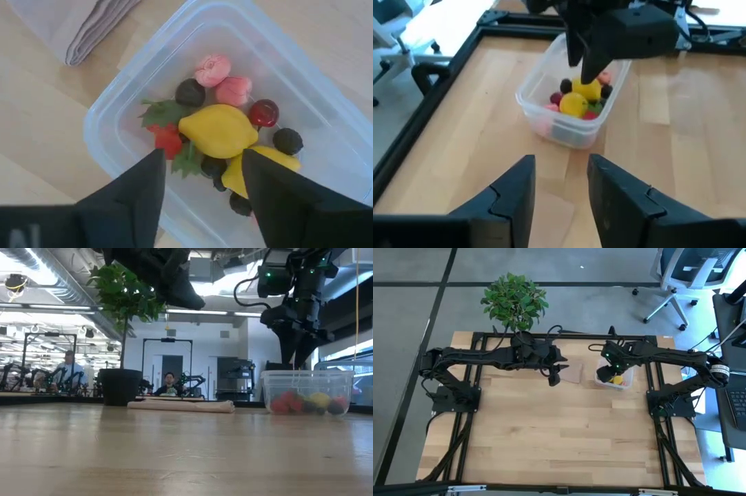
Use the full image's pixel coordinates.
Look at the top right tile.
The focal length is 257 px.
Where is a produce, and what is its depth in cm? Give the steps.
Pixel: (573, 102)
Endpoints: (561, 100), (587, 108)
Size in the image = √((587 - 561)² + (108 - 100)²) = 27 px
True size ≈ 4.0 cm
Distance = focal length · true size / size in the image = 257 · 4.0 / 27 = 38.1 cm
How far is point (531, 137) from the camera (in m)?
0.393
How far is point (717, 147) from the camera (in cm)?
35.5
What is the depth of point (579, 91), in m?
0.386
